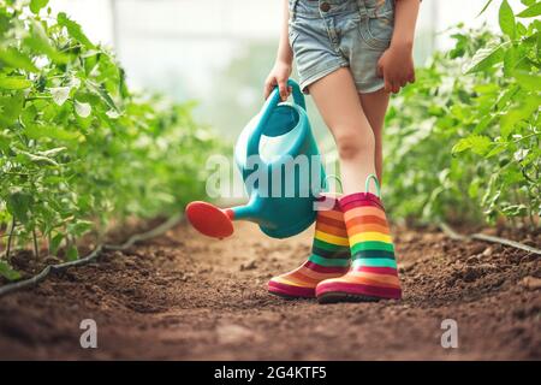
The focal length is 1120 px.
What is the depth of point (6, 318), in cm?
183.0
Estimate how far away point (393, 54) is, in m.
2.236
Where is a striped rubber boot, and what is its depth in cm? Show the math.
Location: (364, 254)
Edges: (361, 301), (372, 176)
Apparent span = sqrt((372 - 361)^2 + (301 - 176)^2) = 125 px
Real span ≈ 24.3 cm
Depth = focal length * real span / apparent span = 1120 * 24.3 / 125 = 217.7 cm
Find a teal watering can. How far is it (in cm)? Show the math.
Location: (271, 173)
Edges: (224, 237), (303, 95)
Apparent span = sqrt((303 - 224)^2 + (237 - 95)^2) = 162 px
Real span ≈ 33.6 cm
Depth = focal length * real span / apparent span = 1120 * 33.6 / 162 = 232.3 cm
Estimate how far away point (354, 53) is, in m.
2.269
